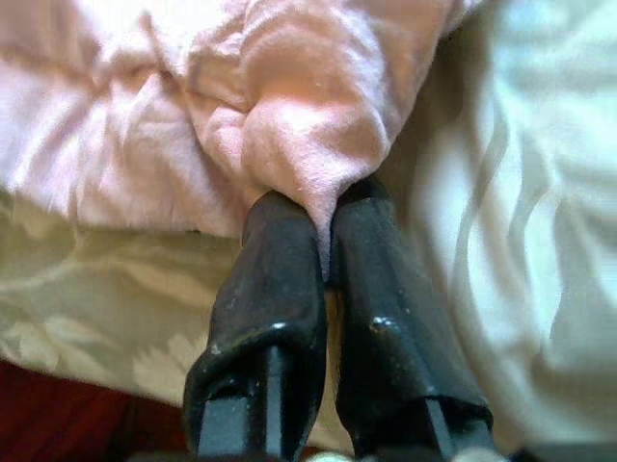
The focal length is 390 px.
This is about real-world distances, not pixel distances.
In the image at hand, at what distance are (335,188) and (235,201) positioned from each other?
40mm

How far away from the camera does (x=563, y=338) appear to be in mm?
88

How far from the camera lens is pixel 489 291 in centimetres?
9.4

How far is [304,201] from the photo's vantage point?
0.072m

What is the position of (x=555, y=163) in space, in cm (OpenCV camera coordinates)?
(6.1, -1.6, 9.3)

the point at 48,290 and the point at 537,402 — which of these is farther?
the point at 48,290

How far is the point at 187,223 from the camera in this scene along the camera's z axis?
125mm

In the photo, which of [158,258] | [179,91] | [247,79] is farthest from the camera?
[158,258]

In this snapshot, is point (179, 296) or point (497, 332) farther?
point (179, 296)

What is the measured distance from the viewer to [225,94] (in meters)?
0.097

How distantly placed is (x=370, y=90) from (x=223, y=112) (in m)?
0.039

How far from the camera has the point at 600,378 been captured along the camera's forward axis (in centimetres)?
8.3

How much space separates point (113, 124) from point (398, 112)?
8.9cm

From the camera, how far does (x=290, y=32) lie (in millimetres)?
75

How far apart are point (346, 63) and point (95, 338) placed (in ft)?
0.552

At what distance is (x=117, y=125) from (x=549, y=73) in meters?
0.121

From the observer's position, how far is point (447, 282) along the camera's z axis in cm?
9.6

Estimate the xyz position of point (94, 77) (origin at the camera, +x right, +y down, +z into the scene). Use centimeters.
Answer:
(-7.3, -5.2, 13.2)

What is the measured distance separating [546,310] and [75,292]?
177 mm

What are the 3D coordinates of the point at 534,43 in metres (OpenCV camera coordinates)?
(0.057, -0.046, 0.094)

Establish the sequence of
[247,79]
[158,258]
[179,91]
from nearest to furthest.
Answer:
[247,79] → [179,91] → [158,258]

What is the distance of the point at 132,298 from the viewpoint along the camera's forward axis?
16.0 cm

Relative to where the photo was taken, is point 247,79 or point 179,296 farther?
point 179,296
